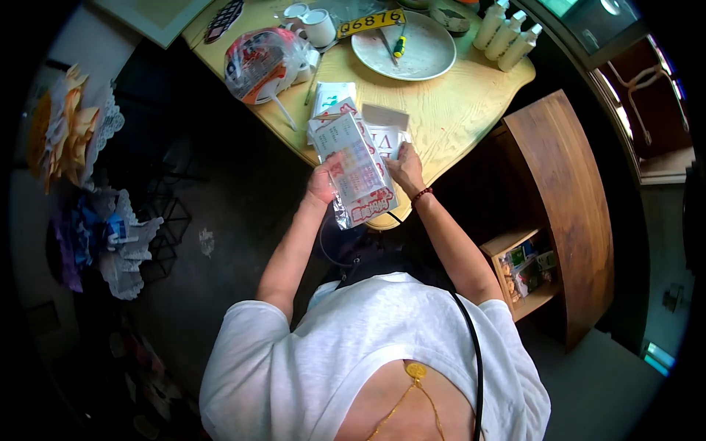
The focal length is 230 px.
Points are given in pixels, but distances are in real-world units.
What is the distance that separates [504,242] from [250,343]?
66.6cm

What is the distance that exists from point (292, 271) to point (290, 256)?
0.029 meters

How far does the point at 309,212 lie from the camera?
1.436 feet

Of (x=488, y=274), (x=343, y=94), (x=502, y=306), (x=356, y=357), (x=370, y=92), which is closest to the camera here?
(x=356, y=357)

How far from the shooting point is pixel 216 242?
1.473m

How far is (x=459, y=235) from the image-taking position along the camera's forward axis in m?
0.342

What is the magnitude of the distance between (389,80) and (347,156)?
1.009 ft

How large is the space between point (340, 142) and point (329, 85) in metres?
0.199

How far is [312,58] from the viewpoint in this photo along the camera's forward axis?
21.05 inches

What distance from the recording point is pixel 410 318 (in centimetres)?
25.1

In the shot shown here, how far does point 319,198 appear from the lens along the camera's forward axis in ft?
1.488

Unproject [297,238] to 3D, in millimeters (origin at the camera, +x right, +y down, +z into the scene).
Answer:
(-107, 38, 411)

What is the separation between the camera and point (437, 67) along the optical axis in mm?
529

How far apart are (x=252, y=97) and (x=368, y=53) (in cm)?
36.8

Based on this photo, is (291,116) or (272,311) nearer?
(272,311)

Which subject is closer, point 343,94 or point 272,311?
point 272,311

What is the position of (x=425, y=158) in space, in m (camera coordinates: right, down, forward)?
(0.185, -0.157, 0.557)

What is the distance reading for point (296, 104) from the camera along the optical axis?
1.914ft

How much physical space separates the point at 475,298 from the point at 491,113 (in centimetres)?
54.4

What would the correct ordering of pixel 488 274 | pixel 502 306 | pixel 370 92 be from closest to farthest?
1. pixel 502 306
2. pixel 488 274
3. pixel 370 92

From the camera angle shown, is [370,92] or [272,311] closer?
[272,311]

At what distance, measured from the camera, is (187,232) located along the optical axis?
4.923 ft

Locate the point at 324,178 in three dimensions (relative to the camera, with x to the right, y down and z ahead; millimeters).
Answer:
(-62, -81, 453)
